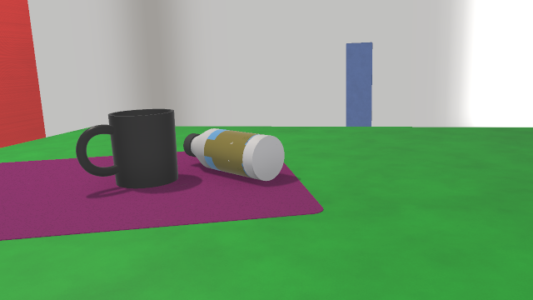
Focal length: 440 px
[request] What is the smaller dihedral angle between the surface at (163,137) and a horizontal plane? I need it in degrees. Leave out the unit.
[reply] 89
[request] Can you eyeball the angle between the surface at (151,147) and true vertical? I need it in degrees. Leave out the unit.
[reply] 1
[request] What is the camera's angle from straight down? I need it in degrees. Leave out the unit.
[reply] 79
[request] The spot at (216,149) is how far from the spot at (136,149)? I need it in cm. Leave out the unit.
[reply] 8.8
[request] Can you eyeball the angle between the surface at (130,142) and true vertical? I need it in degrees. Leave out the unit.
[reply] 1
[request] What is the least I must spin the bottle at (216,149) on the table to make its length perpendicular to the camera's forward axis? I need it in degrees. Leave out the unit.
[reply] 45
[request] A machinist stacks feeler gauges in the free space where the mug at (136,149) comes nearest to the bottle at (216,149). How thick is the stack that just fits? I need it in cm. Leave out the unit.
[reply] 2.7
